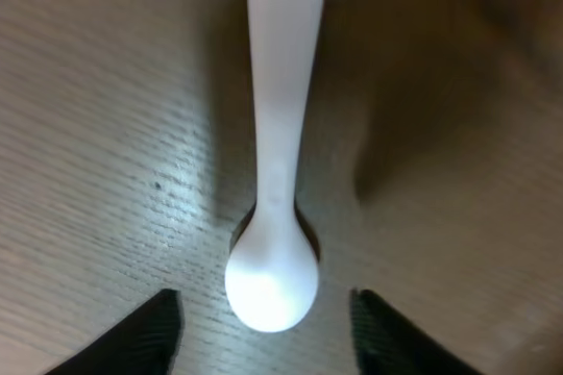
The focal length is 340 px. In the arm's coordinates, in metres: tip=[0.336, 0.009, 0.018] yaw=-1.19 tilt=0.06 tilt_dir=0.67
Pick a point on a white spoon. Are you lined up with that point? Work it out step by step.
White spoon: at (272, 266)
Spot straight below the gripper: (260, 277)
Offset right in the image ≈ 0.005 m
Offset up in the image ≈ 0.004 m
Image right, in the arm's axes = (cos(yaw), sin(yaw)) = (cos(-1.19), sin(-1.19)) = (0.372, -0.928)
Image up, in the arm's axes = (-sin(yaw), cos(yaw)) = (0.928, 0.372)
Move = offset right * image right + offset up * image up = 0.005 * (0.372, -0.928) + 0.004 * (0.928, 0.372) = (0.006, -0.003) m
New position = tip + move = (0.336, 0.009) + (0.006, -0.003) = (0.342, 0.006) m
Length of the move = sqrt(0.006^2 + (-0.003)^2) = 0.007 m
Lined up (within 0.02 m)? 0.007 < 0.02, so yes
